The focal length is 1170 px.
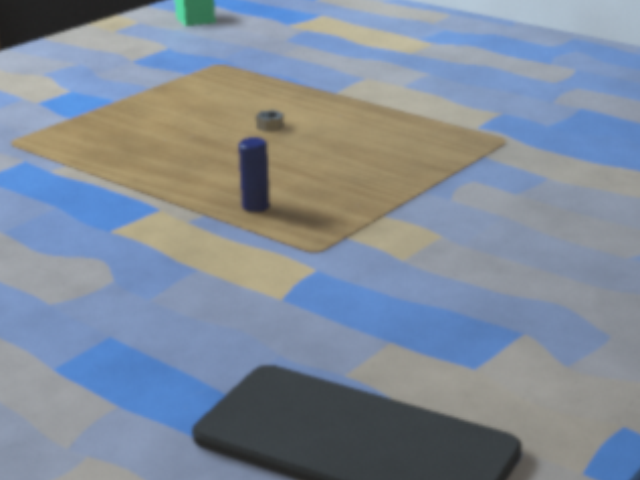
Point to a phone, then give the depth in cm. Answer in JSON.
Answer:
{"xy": [362, 446], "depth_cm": 54.0}

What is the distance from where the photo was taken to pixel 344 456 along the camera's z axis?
1.749 ft

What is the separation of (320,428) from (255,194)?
255mm

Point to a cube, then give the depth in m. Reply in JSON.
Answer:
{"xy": [194, 5], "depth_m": 1.157}

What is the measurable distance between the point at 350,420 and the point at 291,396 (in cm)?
3.6

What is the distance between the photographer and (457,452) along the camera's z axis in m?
0.534

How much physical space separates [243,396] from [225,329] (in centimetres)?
7.9

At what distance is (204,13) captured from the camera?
3.821ft

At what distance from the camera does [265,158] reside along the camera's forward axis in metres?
0.767

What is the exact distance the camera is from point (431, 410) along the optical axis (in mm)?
565

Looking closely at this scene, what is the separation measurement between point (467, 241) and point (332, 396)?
203 mm

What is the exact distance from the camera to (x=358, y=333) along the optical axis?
645 mm

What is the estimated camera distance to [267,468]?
536 mm

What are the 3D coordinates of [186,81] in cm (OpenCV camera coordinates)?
(-11.4, -13.5, 101.6)

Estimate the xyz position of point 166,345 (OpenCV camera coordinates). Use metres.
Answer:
(-0.083, 0.058, 0.637)

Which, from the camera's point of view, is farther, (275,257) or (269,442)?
(275,257)

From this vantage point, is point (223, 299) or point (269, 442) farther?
point (223, 299)

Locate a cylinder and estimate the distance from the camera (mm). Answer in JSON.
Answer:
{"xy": [255, 174], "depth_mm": 767}

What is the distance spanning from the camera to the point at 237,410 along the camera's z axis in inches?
22.35
